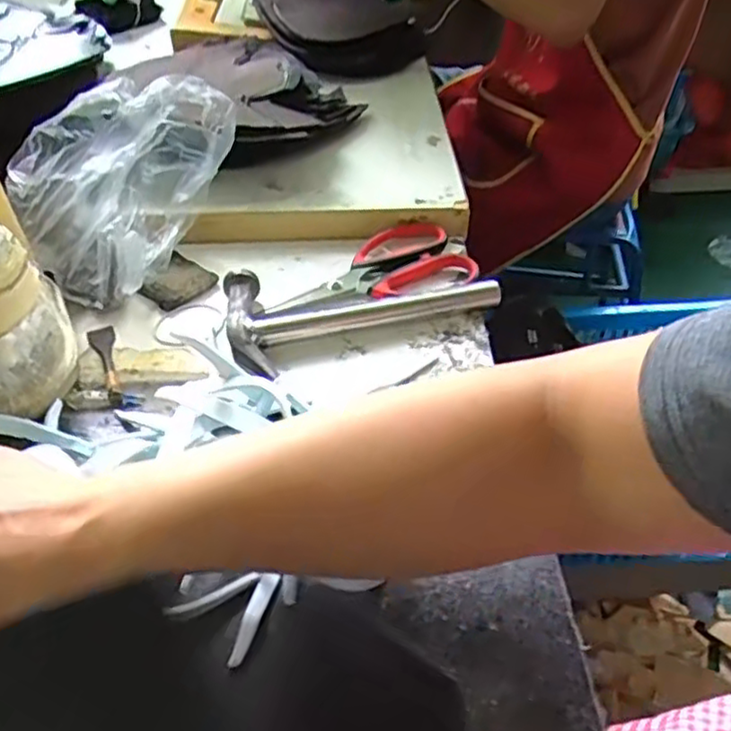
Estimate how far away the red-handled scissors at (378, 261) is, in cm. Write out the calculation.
Edges: (265, 311), (447, 235)
Real span across the line of sight ~ 16.8 cm
Span in pixels = sqrt((447 - 265)**2 + (311 - 235)**2) = 197 px
Focal length ~ 700 px
Depth = focal length * real span / span in pixels = 700 * 16.8 / 197 = 59.7 cm
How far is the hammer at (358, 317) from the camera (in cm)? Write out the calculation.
Edges: (225, 293), (500, 302)
Real span across the line of sight ~ 22.0 cm
Span in pixels = sqrt((500 - 225)**2 + (302 - 293)**2) = 275 px
Depth = focal length * real span / span in pixels = 700 * 22.0 / 275 = 56.0 cm
